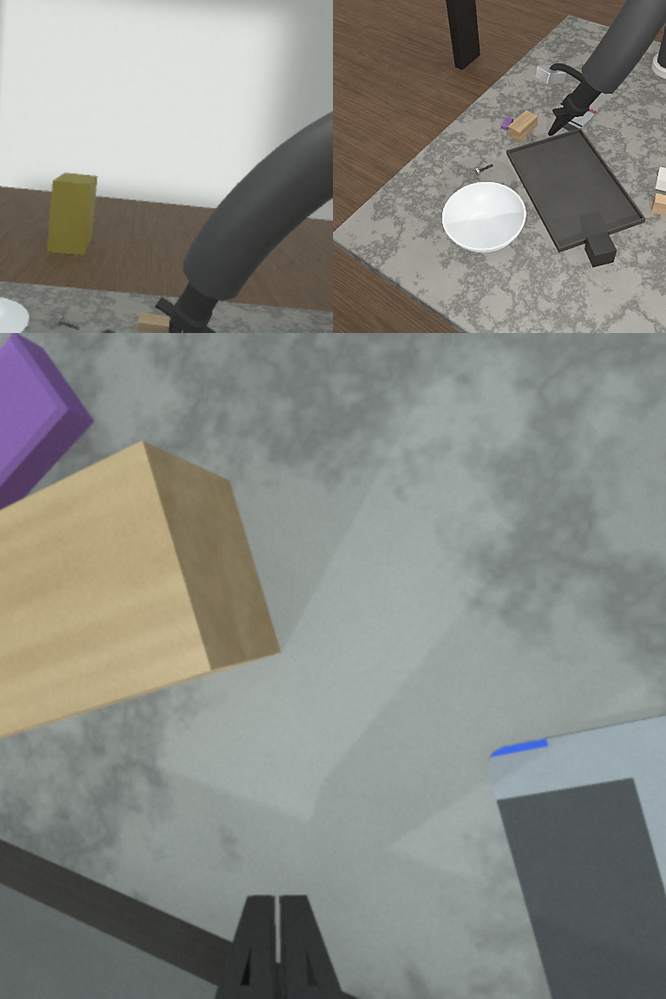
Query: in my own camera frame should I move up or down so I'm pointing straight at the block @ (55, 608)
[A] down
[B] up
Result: B
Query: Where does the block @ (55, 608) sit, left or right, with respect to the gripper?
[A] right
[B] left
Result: B
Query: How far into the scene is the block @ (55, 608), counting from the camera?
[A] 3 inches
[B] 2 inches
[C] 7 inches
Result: A
